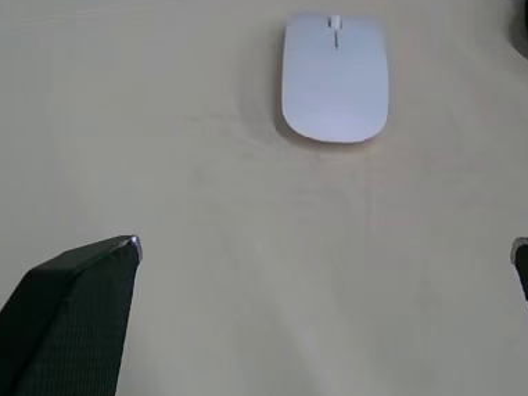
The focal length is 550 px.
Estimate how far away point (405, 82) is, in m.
0.302
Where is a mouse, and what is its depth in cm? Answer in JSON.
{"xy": [334, 78], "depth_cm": 28.5}
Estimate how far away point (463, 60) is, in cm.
31.9
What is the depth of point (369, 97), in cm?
27.8
